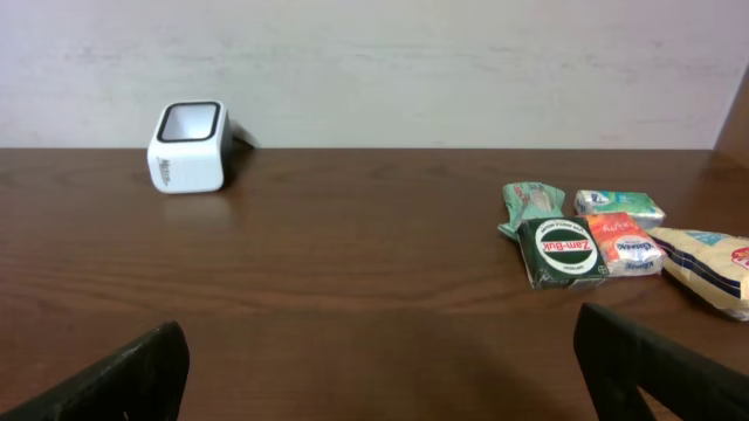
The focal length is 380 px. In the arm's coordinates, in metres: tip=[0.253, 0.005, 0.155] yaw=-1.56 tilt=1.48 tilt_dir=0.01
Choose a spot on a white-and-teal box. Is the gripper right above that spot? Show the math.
White-and-teal box: at (619, 207)
Going straight down, the gripper lands: below the image
Offset right in the image ~ 0.268 m
Offset up in the image ~ 0.294 m
Image right, in the arm's axes = (cos(yaw), sin(yaw)) = (cos(-1.56), sin(-1.56)) = (0.011, -1.000)
Image up, in the arm's axes = (-sin(yaw), cos(yaw)) = (1.000, 0.011)
Move = offset right * image right + offset up * image up = 0.268 * (0.011, -1.000) + 0.294 * (1.000, 0.011) = (0.297, -0.265) m
Target = tip + move = (0.253, 0.005) + (0.297, -0.265) = (0.550, -0.260) m
Distance to move = sqrt(0.297**2 + (-0.265)**2) = 0.398 m
Lined up (within 0.02 m)? 0.398 >= 0.02, so no
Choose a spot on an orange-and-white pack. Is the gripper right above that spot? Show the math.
Orange-and-white pack: at (627, 247)
Going straight down, the gripper lands: below the image
Offset right in the image ~ 0.236 m
Offset up in the image ~ 0.222 m
Image right, in the arm's axes = (cos(yaw), sin(yaw)) = (cos(-1.56), sin(-1.56)) = (0.011, -1.000)
Image up, in the arm's axes = (-sin(yaw), cos(yaw)) = (1.000, 0.011)
Move = offset right * image right + offset up * image up = 0.236 * (0.011, -1.000) + 0.222 * (1.000, 0.011) = (0.225, -0.234) m
Target = tip + move = (0.253, 0.005) + (0.225, -0.234) = (0.478, -0.229) m
Distance to move = sqrt(0.225**2 + (-0.234)**2) = 0.325 m
Lined up (within 0.02 m)? 0.325 >= 0.02, so no
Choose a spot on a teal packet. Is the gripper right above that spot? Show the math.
Teal packet: at (529, 201)
Going straight down, the gripper lands: below the image
Offset right in the image ~ 0.171 m
Offset up in the image ~ 0.300 m
Image right, in the arm's axes = (cos(yaw), sin(yaw)) = (cos(-1.56), sin(-1.56)) = (0.011, -1.000)
Image up, in the arm's axes = (-sin(yaw), cos(yaw)) = (1.000, 0.011)
Move = offset right * image right + offset up * image up = 0.171 * (0.011, -1.000) + 0.300 * (1.000, 0.011) = (0.302, -0.168) m
Target = tip + move = (0.253, 0.005) + (0.302, -0.168) = (0.555, -0.163) m
Distance to move = sqrt(0.302**2 + (-0.168)**2) = 0.346 m
Lined up (within 0.02 m)? 0.346 >= 0.02, so no
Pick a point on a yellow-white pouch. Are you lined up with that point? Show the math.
Yellow-white pouch: at (714, 268)
Going straight down, the gripper lands: below the image
Offset right in the image ~ 0.266 m
Offset up in the image ~ 0.168 m
Image right, in the arm's axes = (cos(yaw), sin(yaw)) = (cos(-1.56), sin(-1.56)) = (0.011, -1.000)
Image up, in the arm's axes = (-sin(yaw), cos(yaw)) = (1.000, 0.011)
Move = offset right * image right + offset up * image up = 0.266 * (0.011, -1.000) + 0.168 * (1.000, 0.011) = (0.171, -0.264) m
Target = tip + move = (0.253, 0.005) + (0.171, -0.264) = (0.424, -0.259) m
Distance to move = sqrt(0.171**2 + (-0.264)**2) = 0.315 m
Lined up (within 0.02 m)? 0.315 >= 0.02, so no
